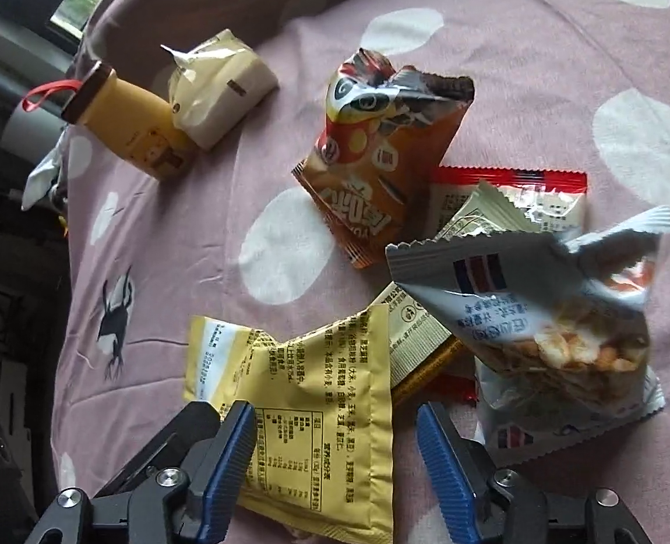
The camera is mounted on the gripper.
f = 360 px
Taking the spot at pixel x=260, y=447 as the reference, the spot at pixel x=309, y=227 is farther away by 6.8 centimetres.
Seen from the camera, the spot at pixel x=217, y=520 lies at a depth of 6.5 centimetres.
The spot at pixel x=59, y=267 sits 160.8 centimetres from the camera.
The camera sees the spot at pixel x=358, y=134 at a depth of 13.4 centimetres.
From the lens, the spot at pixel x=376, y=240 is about 15.6 centimetres away.
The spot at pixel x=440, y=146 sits 14.6 centimetres from the camera.
